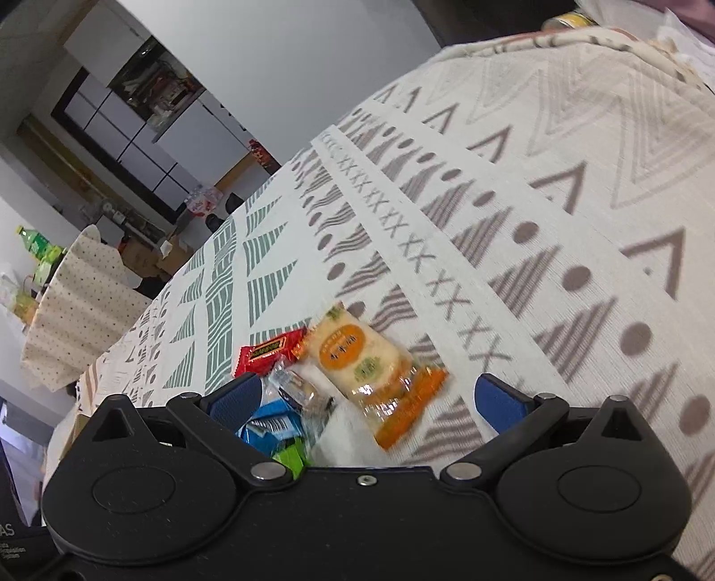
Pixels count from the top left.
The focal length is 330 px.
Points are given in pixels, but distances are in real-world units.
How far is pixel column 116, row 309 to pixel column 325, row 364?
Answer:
93.3 cm
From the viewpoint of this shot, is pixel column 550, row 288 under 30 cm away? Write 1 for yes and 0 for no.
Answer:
1
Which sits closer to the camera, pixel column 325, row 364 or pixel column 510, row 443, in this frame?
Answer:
Pixel column 510, row 443
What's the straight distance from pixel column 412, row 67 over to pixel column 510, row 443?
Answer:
152.0 cm
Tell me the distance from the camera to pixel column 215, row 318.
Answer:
36.5 cm
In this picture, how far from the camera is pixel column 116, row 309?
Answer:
78.3 cm
